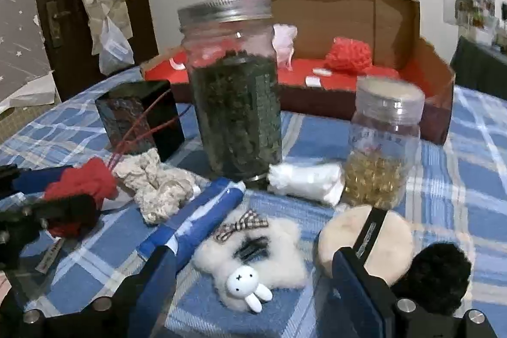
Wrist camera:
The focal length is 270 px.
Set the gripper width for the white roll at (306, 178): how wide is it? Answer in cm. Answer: Approximately 2.2 centimetres.
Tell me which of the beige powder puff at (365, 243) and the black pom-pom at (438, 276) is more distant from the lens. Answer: It would be the beige powder puff.
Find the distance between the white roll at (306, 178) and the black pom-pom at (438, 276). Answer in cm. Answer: About 9.6 centimetres apart.
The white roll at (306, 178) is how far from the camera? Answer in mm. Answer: Roughly 161 millimetres.
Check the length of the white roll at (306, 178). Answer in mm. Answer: Best guess, 48 millimetres.
